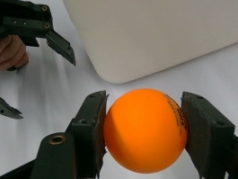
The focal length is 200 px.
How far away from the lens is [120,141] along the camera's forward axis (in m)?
0.069

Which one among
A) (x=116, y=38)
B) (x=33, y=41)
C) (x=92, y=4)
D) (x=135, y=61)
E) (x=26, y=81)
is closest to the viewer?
(x=92, y=4)

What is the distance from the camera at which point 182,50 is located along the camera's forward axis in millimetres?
230

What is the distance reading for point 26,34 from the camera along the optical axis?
0.221 m

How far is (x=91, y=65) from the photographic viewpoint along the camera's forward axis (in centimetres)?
28.5

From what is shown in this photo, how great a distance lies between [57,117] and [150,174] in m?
0.132

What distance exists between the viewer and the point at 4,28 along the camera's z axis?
0.209 m

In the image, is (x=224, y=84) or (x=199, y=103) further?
(x=224, y=84)

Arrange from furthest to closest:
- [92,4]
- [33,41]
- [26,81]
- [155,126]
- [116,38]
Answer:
1. [26,81]
2. [33,41]
3. [116,38]
4. [92,4]
5. [155,126]

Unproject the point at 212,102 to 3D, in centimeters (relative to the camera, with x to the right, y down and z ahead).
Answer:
(11.1, 1.5, 22.8)

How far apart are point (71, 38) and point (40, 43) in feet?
0.177

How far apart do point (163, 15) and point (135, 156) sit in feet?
0.466

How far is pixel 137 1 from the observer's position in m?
0.152

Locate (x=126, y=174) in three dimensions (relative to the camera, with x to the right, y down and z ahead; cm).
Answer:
(0.9, 8.8, 20.3)

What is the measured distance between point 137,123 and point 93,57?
6.11 inches

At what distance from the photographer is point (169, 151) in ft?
0.225

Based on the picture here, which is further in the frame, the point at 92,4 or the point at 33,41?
the point at 33,41

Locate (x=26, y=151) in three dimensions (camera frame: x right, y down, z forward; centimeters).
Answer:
(-10.9, 7.3, 23.3)

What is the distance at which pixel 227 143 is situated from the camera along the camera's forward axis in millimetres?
63

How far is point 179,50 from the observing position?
0.228m

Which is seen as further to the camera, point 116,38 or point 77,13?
point 116,38

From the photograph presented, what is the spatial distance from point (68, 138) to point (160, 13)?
146mm

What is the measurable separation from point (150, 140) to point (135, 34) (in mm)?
136
